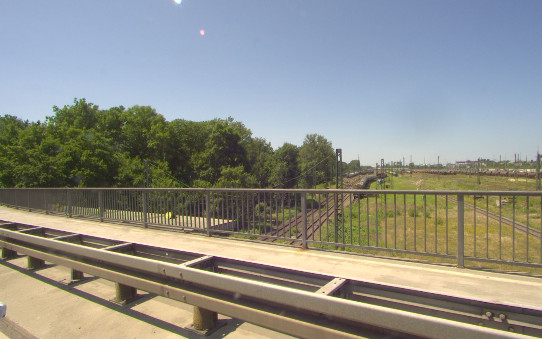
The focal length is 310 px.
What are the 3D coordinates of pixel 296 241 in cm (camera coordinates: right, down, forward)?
(365, 992, 4478)

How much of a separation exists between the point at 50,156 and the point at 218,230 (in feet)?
154

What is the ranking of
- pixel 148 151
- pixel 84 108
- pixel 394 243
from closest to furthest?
pixel 394 243 < pixel 84 108 < pixel 148 151

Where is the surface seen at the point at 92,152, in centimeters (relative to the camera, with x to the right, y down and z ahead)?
(-2533, -221, 4576)

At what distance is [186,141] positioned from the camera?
245 feet

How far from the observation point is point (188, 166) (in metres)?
70.9

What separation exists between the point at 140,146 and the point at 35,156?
29.9 meters

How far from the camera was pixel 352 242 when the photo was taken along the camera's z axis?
121ft

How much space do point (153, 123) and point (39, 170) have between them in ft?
88.2

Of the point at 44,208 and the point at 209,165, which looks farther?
the point at 209,165

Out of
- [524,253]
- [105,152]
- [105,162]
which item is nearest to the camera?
[524,253]

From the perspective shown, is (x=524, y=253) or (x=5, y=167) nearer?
(x=524, y=253)

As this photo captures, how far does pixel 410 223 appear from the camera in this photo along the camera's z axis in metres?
54.5

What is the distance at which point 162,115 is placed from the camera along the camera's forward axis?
226 feet

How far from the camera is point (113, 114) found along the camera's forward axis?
213ft

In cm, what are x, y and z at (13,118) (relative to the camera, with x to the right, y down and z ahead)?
(-4513, -857, 5729)

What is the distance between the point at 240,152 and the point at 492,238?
54133mm

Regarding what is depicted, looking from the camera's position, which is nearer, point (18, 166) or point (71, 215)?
point (71, 215)

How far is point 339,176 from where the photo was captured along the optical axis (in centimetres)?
2373

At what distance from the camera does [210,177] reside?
2693 inches

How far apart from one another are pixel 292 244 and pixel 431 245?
1755 cm

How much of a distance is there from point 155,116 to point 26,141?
96.0ft

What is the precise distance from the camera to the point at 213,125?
7504 centimetres
